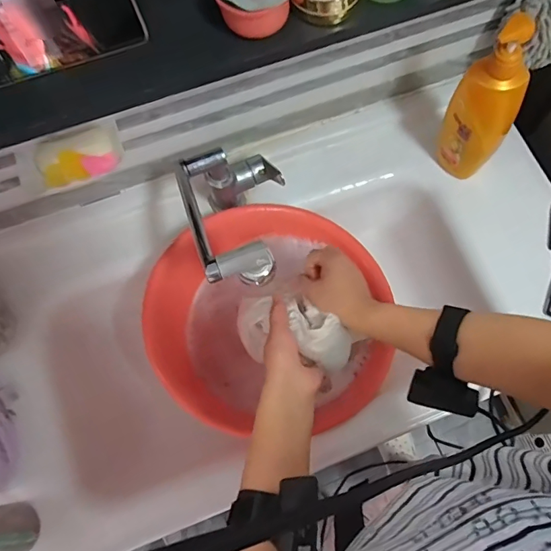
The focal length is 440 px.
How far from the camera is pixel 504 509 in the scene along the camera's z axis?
26.7cm

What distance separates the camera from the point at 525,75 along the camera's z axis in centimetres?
54.6

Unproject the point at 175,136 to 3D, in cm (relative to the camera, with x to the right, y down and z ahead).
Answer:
(-14.4, -20.5, 68.6)

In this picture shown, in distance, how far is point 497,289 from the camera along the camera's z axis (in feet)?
2.26

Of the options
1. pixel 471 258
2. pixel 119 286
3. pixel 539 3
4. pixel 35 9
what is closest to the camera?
pixel 35 9

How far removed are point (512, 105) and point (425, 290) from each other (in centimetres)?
30.2

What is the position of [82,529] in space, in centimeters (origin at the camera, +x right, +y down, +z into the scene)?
(-26.9, 36.0, 64.2)

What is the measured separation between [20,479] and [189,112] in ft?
1.83

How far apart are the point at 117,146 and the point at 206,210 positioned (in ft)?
0.64

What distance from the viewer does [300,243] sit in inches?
30.54

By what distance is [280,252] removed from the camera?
2.586 ft

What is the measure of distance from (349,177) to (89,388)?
1.845 ft

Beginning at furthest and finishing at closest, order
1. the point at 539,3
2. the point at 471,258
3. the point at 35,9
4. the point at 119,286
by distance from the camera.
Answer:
the point at 119,286, the point at 471,258, the point at 539,3, the point at 35,9

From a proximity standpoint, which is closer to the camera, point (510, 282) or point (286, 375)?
point (286, 375)

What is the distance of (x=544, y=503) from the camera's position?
0.861ft

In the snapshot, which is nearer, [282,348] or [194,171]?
[282,348]

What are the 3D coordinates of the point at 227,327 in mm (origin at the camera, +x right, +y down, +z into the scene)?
(-79, 92, 775)

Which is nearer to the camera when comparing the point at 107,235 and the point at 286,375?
the point at 286,375

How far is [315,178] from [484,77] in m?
0.33

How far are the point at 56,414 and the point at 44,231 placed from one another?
289 millimetres

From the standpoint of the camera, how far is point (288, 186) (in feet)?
2.67

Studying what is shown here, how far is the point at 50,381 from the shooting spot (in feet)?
2.34

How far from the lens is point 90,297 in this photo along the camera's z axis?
2.571 ft
